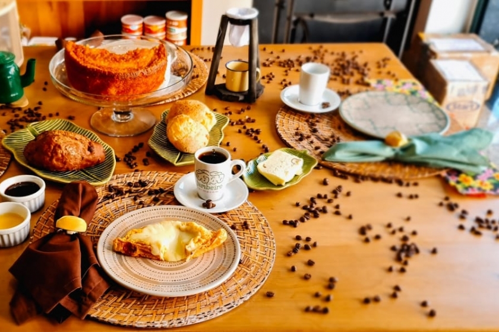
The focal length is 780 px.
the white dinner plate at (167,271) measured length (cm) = 21.2
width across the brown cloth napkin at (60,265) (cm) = 13.3
